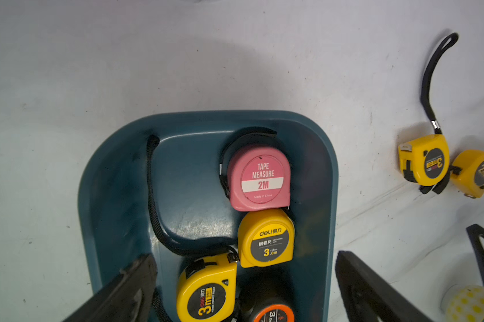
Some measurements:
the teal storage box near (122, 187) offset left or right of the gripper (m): 0.08 to the left
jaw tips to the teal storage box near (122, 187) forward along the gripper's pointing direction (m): 0.05
